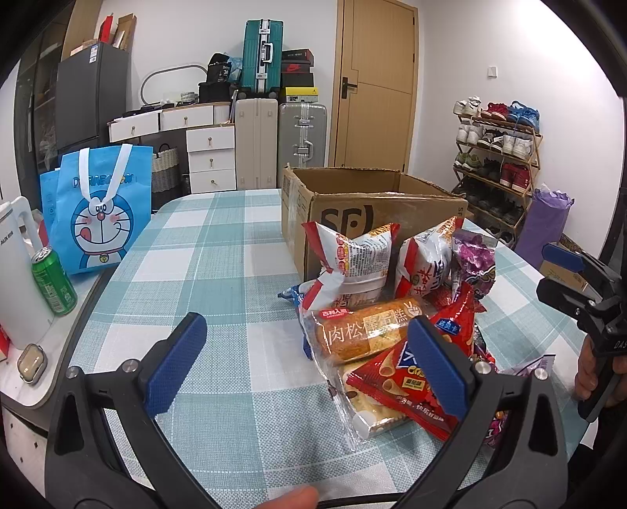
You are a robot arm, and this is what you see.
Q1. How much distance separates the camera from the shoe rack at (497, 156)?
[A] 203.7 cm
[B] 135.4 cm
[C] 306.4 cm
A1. [B] 135.4 cm

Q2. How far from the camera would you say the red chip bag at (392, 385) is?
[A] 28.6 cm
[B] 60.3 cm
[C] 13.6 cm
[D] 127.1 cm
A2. [C] 13.6 cm

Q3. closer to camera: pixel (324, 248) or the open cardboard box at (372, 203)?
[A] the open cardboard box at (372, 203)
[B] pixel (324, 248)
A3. [B] pixel (324, 248)

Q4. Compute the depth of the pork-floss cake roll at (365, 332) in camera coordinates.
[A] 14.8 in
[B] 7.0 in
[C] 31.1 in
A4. [B] 7.0 in

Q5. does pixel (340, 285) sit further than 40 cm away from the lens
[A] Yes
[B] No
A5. [B] No

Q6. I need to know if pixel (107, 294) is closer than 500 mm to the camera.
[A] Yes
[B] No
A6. [A] Yes

